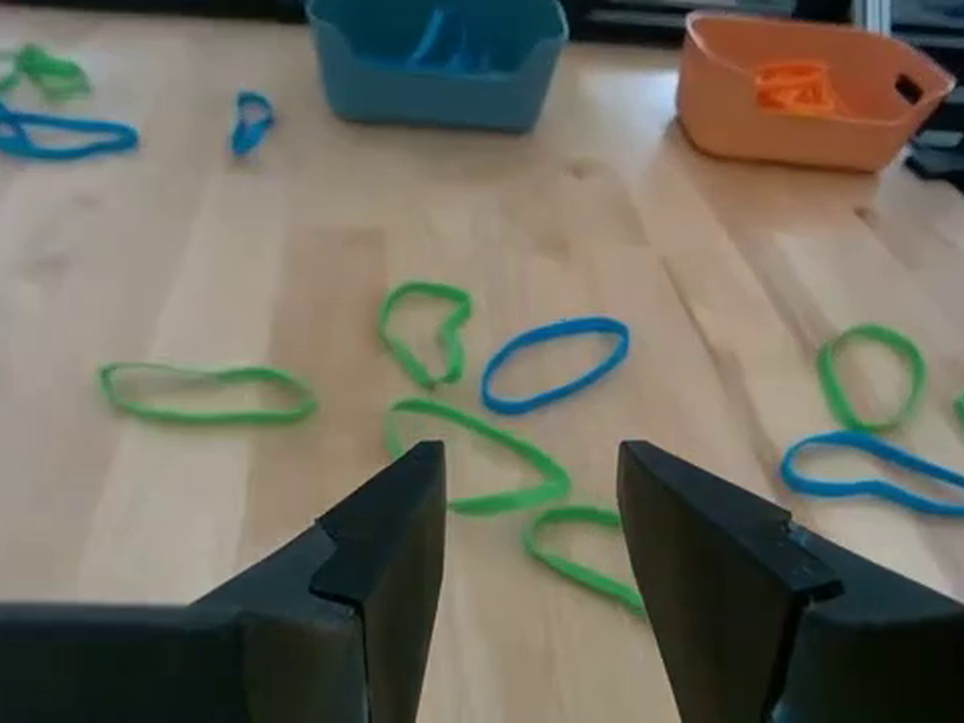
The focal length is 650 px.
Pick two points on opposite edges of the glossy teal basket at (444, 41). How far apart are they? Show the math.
Real span: about 13.9 cm
Edge pixels: (320, 66), (555, 66)
Span in pixels = 555 - 320 = 235 px
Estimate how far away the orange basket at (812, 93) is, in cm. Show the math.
Real span: about 15.0 cm
Edge pixels: (680, 81), (934, 106)
Span in pixels = sqrt((934 - 680)^2 + (106 - 81)^2) = 255 px
Distance = focal length * real span / span in pixels = 650 * 15.0 / 255 = 38.2 cm
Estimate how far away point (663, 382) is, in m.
0.27
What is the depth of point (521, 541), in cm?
21.3
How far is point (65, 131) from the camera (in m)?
0.37
